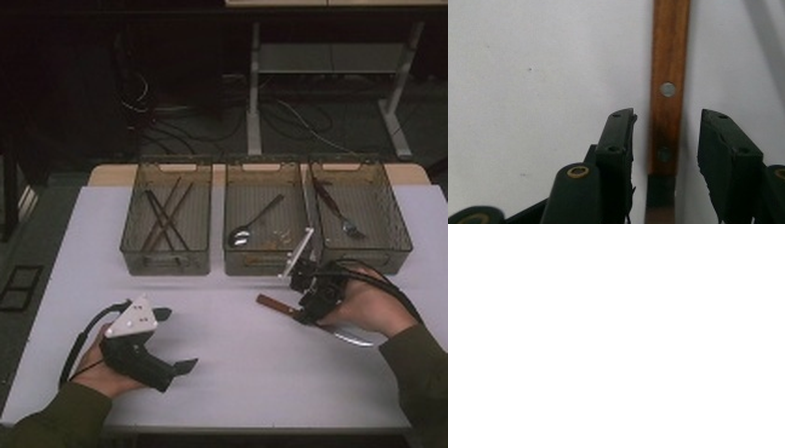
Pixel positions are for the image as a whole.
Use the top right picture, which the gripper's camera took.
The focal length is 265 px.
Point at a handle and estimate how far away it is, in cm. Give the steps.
Location: (669, 67)
Edges: (652, 69), (683, 70)
Apparent span = √((683 - 652)² + (70 - 69)²) = 31 px
Actual span ≈ 1.3 cm
Depth = focal length × actual span / apparent span = 265 × 1.3 / 31 = 11.1 cm
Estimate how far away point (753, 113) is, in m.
0.117
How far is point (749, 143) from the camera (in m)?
0.072
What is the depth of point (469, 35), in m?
0.118
